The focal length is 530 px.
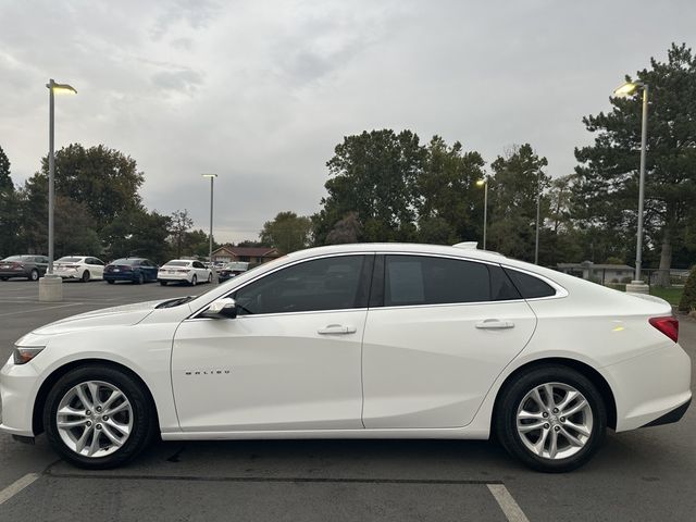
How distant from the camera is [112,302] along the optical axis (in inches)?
656

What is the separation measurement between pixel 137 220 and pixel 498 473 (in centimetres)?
5069

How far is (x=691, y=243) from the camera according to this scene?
1122 inches

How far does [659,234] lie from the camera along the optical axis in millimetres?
31297

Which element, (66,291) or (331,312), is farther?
(66,291)

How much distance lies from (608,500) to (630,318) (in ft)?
4.09

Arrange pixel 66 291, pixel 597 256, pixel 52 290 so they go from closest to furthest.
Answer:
pixel 52 290 < pixel 66 291 < pixel 597 256

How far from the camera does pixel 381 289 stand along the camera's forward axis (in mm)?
3805

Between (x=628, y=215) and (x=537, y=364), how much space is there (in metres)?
31.2

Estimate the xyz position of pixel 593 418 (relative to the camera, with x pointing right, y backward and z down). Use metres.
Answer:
(1.71, -3.66, 1.10)

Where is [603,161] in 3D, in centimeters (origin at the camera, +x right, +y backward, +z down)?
(1493, -3075, -583)

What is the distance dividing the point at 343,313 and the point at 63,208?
48.0m

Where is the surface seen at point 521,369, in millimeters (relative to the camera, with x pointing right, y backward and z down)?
(1216, -3682, 759)

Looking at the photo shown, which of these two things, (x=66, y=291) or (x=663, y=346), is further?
(x=66, y=291)

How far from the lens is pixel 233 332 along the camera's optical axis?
3656mm

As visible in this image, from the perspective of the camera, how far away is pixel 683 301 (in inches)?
546

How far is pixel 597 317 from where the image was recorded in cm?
371

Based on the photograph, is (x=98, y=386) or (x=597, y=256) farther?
(x=597, y=256)

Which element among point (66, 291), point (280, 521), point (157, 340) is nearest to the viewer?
point (280, 521)

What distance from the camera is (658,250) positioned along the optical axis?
125ft

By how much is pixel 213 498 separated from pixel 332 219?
59.4m

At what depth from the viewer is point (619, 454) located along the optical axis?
409cm

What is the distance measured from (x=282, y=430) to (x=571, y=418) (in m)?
2.03
